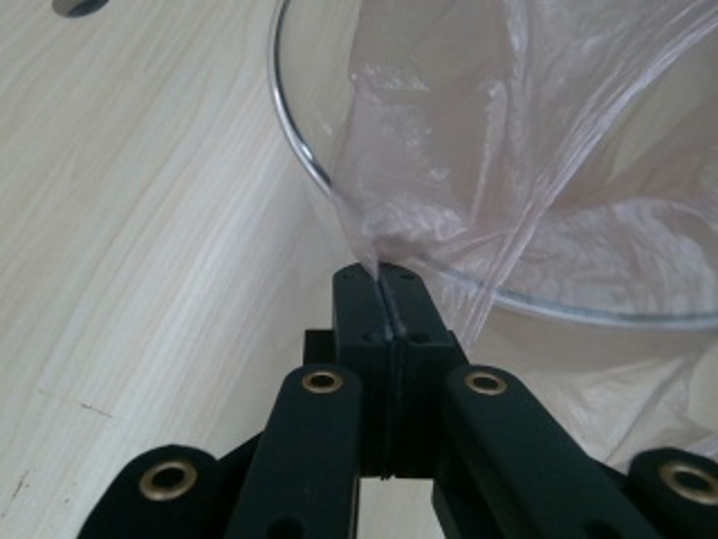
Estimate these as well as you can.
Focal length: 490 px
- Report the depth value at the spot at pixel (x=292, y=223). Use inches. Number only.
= 11.3
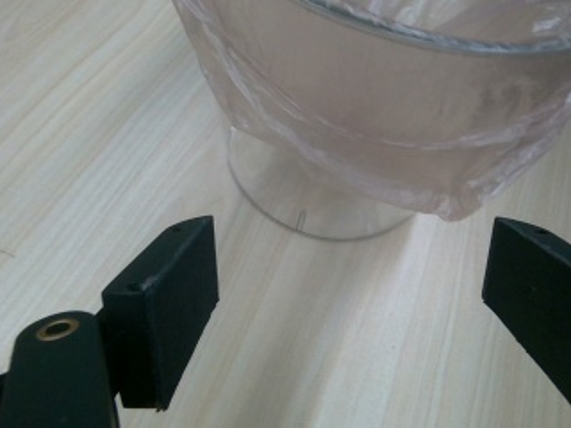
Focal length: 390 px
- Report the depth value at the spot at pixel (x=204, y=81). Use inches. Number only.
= 10.9
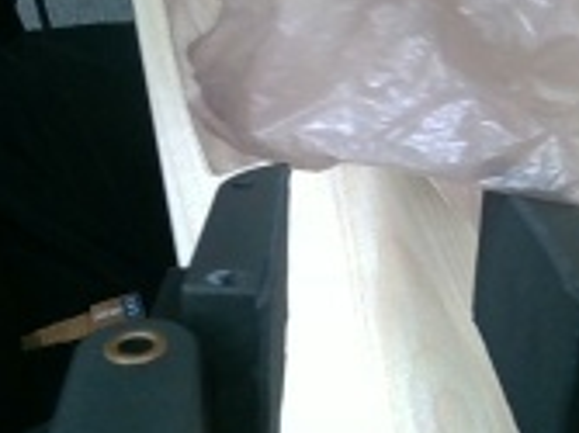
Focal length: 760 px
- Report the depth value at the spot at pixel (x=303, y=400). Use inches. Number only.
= 9.0
